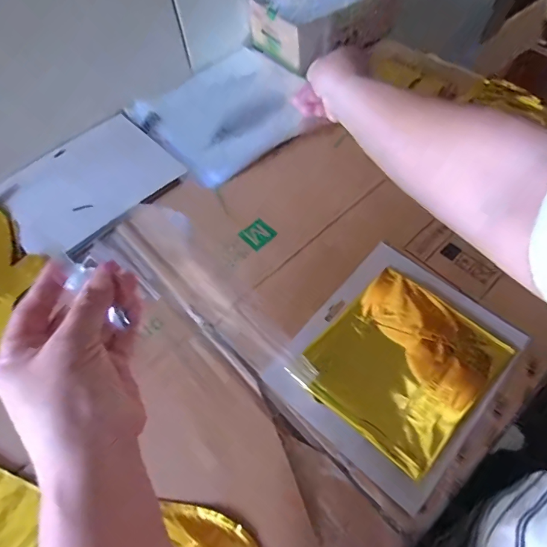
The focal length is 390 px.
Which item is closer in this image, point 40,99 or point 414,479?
point 414,479

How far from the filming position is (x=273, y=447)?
0.33 meters

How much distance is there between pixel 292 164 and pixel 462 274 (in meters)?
0.23

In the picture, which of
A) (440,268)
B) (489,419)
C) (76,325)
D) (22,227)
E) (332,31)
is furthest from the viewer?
(332,31)

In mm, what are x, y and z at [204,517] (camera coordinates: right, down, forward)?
(-53, 188, 300)

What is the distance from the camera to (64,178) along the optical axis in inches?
19.98

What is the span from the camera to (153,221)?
44.8 centimetres

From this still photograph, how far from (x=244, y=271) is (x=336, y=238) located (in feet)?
0.35

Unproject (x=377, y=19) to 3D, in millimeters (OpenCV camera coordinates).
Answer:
(145, -354, 543)

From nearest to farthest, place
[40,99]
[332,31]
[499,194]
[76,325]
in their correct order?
[76,325]
[499,194]
[332,31]
[40,99]

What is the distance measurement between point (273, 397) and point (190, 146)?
13.40 inches

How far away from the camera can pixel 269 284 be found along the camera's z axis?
407mm

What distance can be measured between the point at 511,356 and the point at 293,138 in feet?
1.11

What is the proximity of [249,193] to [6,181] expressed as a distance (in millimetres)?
304

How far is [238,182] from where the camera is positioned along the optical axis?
0.47 metres

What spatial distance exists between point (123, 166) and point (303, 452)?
423mm

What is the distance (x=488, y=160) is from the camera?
0.27 m

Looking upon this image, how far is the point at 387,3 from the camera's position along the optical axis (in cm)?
54.2

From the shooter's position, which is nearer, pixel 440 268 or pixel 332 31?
pixel 440 268

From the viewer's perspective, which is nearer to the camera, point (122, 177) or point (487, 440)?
point (487, 440)

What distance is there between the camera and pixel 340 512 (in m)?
0.31

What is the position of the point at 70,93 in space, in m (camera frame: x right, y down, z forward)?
(-0.345, -0.306, 0.662)

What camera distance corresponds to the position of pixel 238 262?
42.0 centimetres
